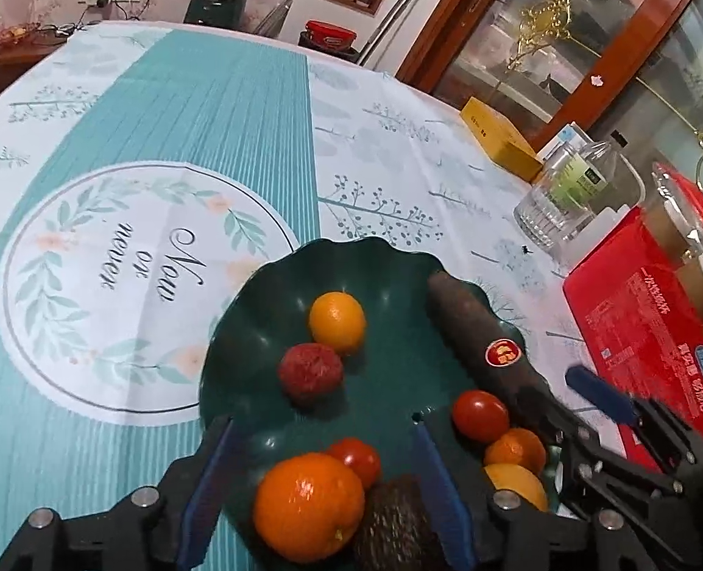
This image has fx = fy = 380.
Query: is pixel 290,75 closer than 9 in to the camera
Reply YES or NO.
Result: NO
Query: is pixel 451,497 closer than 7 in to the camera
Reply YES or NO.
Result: YES
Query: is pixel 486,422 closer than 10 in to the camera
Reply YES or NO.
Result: YES
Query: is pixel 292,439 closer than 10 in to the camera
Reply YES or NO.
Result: YES
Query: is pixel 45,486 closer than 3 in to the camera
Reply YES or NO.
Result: NO
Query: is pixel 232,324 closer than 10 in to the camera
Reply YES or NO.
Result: YES
